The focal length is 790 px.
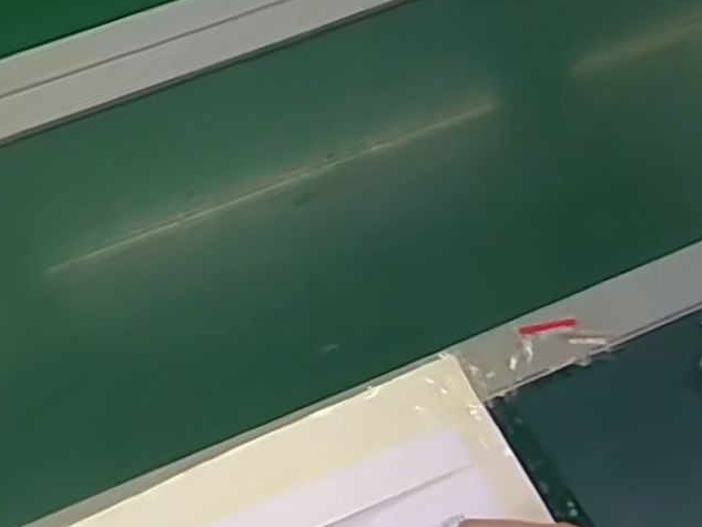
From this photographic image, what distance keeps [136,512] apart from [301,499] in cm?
10.0

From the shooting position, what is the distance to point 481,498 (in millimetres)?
474

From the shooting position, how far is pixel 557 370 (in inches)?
20.59

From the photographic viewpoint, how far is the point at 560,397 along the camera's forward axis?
0.51 m

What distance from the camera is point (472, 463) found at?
19.15 inches

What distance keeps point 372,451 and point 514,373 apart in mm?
108

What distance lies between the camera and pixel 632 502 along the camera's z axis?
0.48m

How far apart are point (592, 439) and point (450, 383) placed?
9.2 cm

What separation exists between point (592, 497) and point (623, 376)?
3.26 inches

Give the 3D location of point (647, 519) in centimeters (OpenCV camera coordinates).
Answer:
(17.3, 15.1, 47.2)

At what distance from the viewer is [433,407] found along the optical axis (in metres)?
0.50

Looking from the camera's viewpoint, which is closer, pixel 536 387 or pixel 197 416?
pixel 536 387

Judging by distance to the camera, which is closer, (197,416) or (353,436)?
(353,436)

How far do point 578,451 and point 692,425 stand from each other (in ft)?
0.24

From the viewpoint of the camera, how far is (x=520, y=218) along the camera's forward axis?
77.43 inches

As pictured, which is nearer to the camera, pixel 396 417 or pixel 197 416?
pixel 396 417

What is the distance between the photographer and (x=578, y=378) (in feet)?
1.70

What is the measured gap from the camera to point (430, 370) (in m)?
0.52

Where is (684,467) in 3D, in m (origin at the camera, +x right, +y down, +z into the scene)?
(0.200, 0.123, 0.487)

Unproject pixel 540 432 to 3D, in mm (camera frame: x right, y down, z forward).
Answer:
(118, 106, 502)

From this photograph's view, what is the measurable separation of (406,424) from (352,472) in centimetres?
4.5
